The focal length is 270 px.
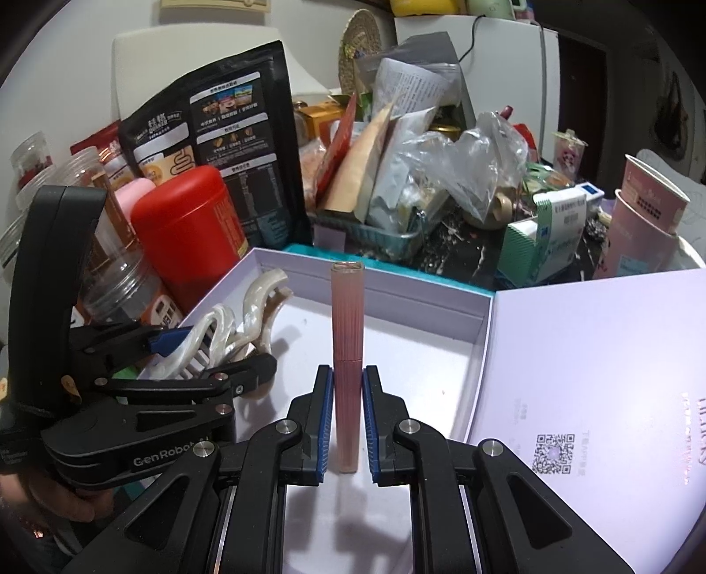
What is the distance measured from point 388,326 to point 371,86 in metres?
0.46

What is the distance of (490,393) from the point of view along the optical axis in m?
0.12

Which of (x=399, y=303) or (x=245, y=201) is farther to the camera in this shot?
(x=245, y=201)

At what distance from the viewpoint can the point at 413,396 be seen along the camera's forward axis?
0.610 ft

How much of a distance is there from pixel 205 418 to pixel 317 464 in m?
0.05

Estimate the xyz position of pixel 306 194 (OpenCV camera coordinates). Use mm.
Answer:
(-50, -128, 305)

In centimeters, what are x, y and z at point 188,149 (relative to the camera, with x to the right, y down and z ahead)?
(-18.1, -17.2, 23.4)

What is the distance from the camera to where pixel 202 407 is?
92 mm

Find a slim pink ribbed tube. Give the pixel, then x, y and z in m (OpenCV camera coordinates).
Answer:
(347, 353), at (0.000, 0.021, 0.109)

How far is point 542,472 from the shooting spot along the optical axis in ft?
0.24

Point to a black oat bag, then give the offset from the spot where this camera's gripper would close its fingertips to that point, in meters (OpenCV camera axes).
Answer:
(212, 146), offset (-0.151, -0.207, 0.108)

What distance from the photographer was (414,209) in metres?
0.26

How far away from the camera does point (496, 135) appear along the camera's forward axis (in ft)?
0.79

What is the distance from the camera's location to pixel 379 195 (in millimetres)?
286

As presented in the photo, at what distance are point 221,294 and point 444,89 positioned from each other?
404mm

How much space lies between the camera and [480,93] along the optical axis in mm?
554

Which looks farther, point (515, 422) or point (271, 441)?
point (515, 422)

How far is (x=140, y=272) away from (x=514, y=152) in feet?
1.35

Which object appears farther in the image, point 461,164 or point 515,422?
point 461,164
